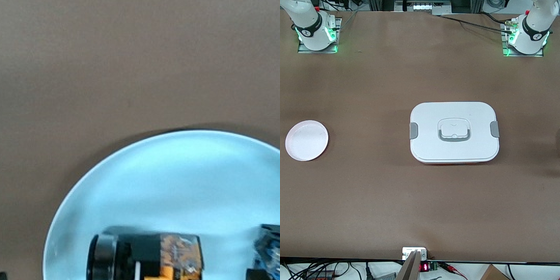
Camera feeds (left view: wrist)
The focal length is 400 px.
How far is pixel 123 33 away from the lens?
0.223 metres

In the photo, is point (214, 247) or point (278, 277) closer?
point (278, 277)

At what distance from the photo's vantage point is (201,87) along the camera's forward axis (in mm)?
231

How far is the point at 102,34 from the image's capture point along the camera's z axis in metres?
0.224

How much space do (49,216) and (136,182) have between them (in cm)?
6.0

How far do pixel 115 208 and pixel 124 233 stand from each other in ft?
0.059

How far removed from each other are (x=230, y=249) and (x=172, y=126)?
3.55 inches

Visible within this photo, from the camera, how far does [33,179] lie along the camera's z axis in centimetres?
24.9

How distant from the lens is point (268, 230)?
246 mm

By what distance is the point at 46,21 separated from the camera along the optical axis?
22.2 cm

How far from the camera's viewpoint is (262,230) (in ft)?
0.823

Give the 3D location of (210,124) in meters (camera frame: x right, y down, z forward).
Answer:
(0.042, -0.009, 0.238)

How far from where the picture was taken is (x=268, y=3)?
21.8cm

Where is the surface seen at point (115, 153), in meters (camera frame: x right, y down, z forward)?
(-0.013, 0.007, 0.223)

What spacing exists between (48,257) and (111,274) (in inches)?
1.68

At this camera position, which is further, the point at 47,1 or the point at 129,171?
the point at 129,171

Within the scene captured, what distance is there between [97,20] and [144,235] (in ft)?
0.439

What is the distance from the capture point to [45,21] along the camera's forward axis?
22.2 cm

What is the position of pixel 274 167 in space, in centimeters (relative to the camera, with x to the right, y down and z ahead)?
(8.0, 1.6, 23.8)

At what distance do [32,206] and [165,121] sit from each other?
0.323 feet
